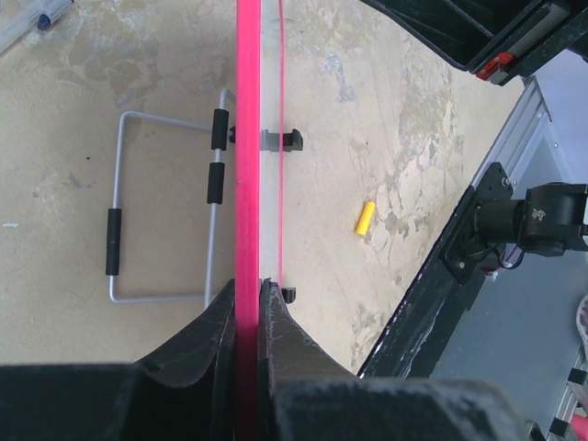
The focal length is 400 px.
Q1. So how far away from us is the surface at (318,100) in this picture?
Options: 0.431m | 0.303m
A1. 0.431m

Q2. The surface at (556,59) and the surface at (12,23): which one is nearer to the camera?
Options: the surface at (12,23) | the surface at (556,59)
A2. the surface at (12,23)

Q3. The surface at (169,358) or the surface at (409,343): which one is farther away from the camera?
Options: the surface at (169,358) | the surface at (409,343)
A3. the surface at (409,343)

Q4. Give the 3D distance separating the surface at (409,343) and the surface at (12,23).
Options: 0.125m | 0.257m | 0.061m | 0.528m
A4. 0.528m

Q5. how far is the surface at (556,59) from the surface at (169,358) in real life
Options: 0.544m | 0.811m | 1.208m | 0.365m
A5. 0.811m

